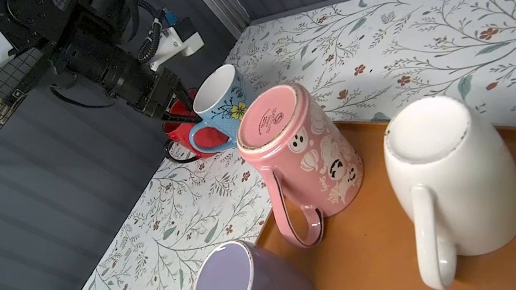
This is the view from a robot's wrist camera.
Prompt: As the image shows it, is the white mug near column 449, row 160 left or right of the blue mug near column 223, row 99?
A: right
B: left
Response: A

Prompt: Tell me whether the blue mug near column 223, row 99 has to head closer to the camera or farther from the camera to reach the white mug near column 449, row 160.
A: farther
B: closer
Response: B

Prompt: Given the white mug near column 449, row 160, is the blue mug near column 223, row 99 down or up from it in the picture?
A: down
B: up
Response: B

